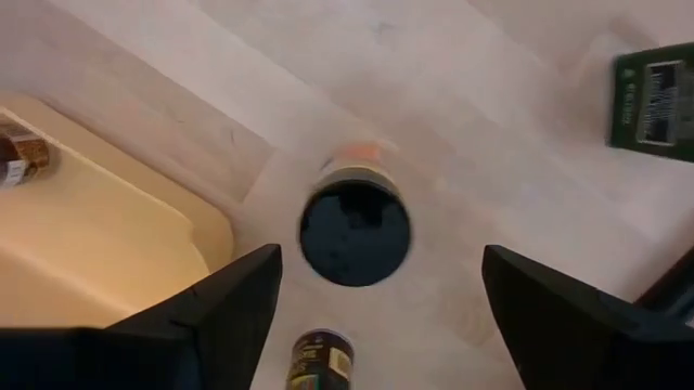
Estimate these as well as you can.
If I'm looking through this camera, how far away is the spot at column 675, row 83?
17.7 cm
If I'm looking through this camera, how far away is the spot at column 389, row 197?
13.0 cm
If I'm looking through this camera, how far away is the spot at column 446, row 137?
23.0 cm
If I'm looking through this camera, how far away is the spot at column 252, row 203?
24.7 cm
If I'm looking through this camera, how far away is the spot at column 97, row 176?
24.2 cm
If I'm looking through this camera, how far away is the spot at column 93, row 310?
26.3 cm
